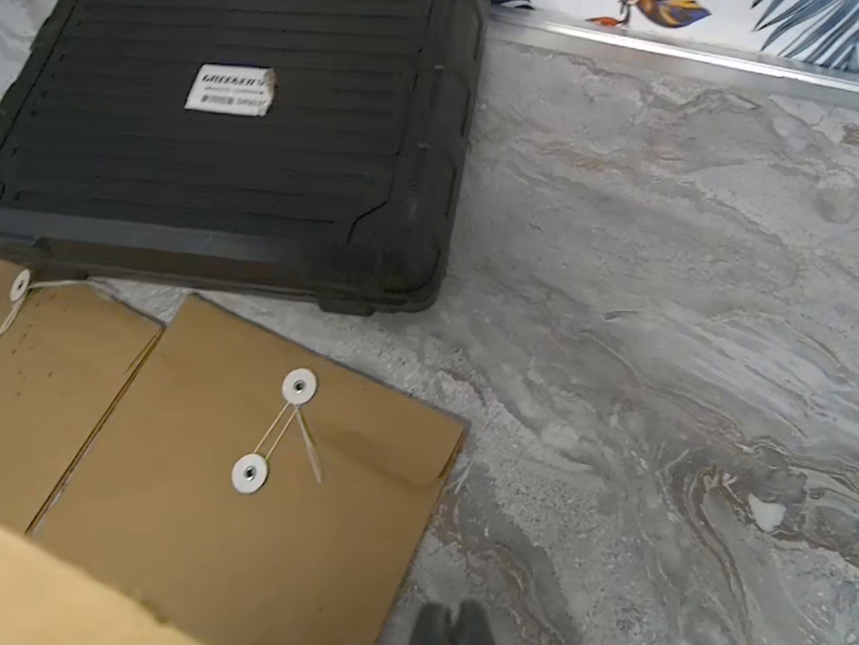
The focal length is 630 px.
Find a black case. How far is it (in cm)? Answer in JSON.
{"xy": [305, 201], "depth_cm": 42.6}
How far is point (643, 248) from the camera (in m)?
0.476
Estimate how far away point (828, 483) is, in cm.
39.5
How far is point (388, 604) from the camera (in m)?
0.387
